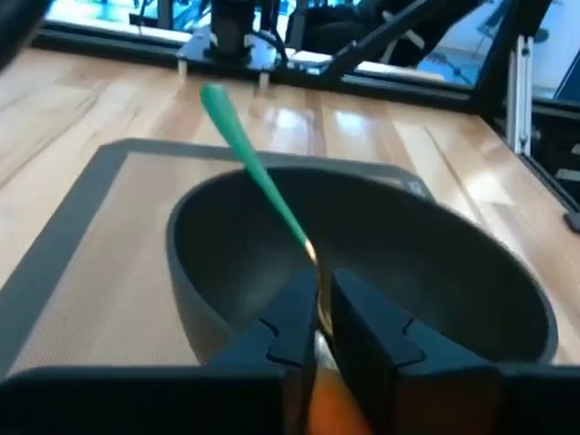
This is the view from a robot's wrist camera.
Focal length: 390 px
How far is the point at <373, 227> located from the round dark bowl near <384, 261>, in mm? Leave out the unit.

19

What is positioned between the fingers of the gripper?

A green-handled utensil with a gold neck

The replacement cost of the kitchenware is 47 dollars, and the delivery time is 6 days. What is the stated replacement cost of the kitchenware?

The stated replacement cost is 47 dollars.

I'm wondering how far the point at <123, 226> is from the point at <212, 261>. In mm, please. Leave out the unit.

119

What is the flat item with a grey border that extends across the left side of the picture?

It is a mat lying on the wooden surface.

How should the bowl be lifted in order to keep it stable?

It should be grasped securely by its rim or sides and kept level while it is raised.

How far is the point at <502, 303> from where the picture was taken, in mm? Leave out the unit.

165

